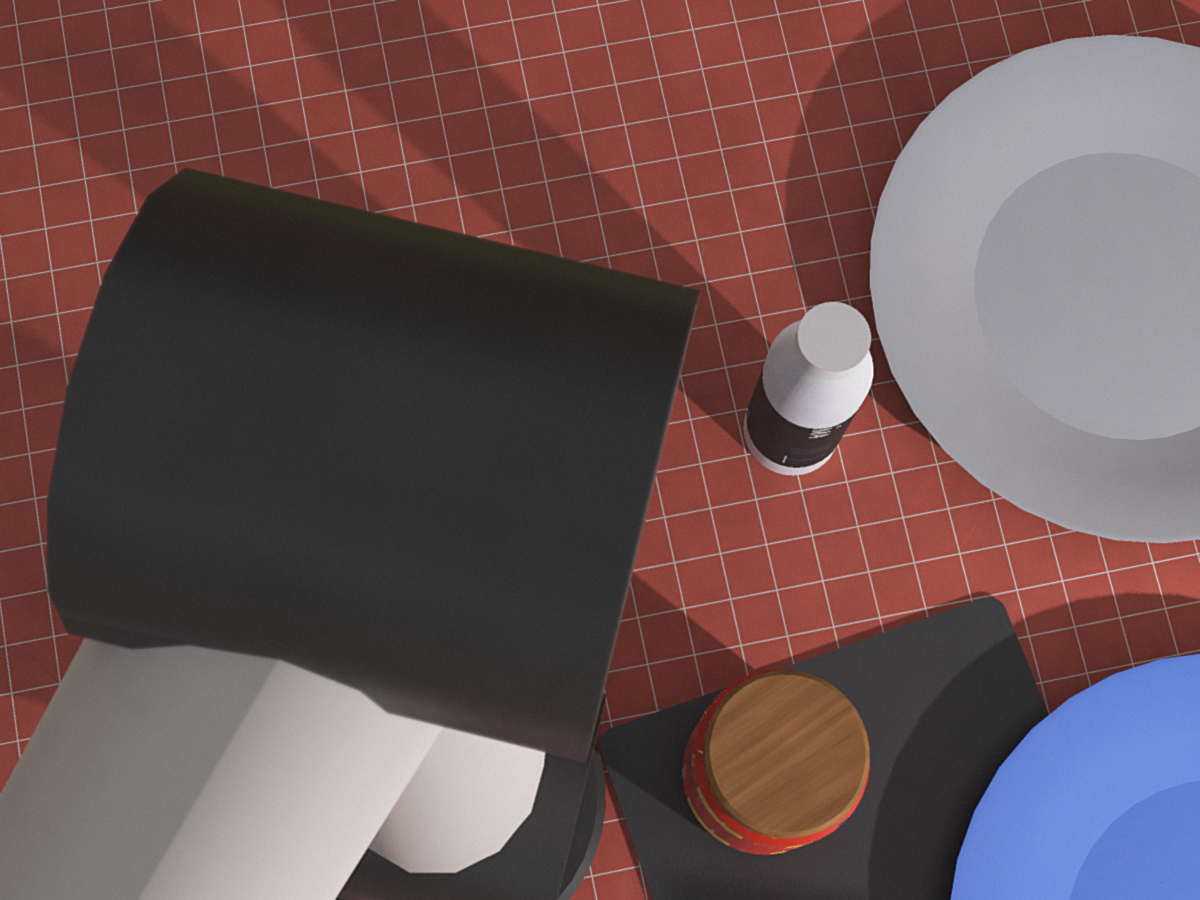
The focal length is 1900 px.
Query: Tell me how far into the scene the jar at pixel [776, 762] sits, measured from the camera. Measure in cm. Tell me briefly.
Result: Approximately 77.2 cm.
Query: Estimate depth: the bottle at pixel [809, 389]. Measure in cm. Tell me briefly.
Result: Estimated at 79.7 cm.
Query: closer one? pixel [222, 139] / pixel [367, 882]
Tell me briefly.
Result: Pixel [367, 882], it seems.
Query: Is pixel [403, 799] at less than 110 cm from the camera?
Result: yes
